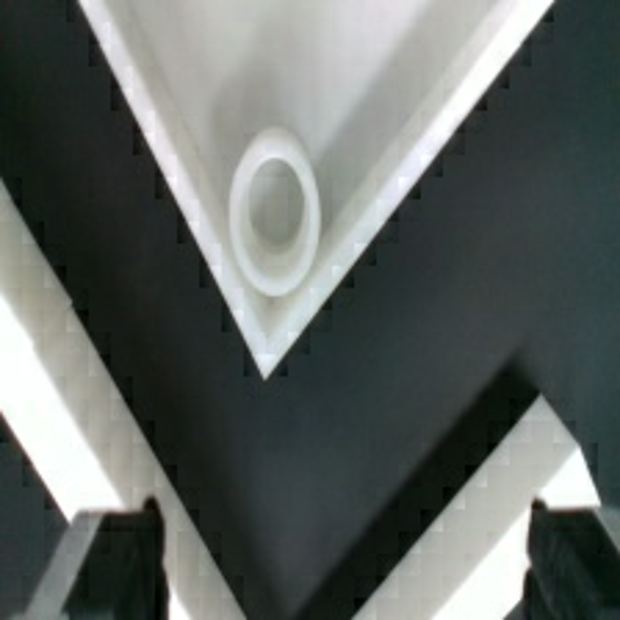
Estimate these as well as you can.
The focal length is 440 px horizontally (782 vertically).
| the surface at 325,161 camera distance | 18.5 cm |
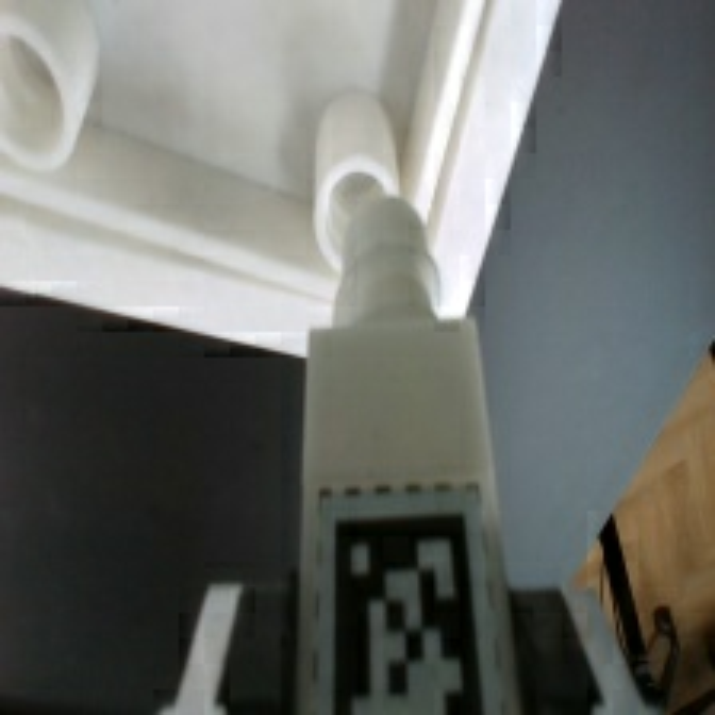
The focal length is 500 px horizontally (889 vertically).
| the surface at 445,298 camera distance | 20.4 cm |
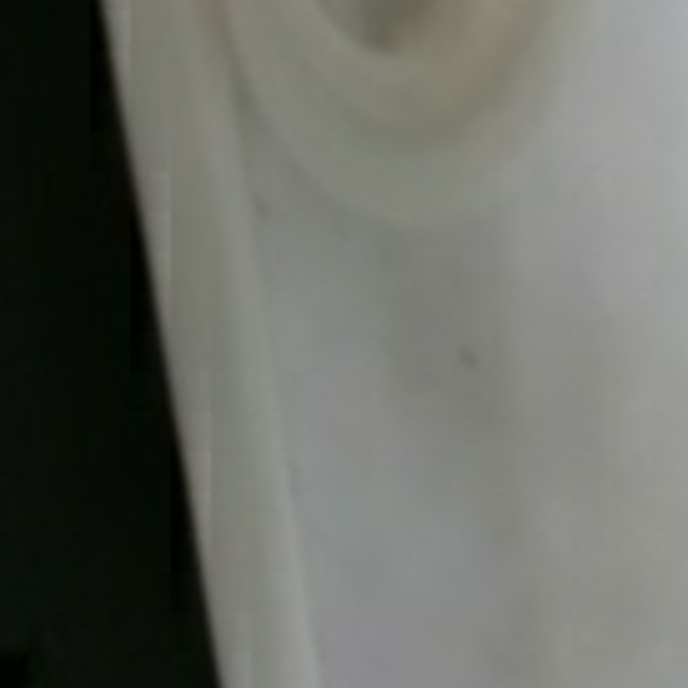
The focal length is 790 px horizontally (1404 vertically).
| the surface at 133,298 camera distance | 8.9 cm |
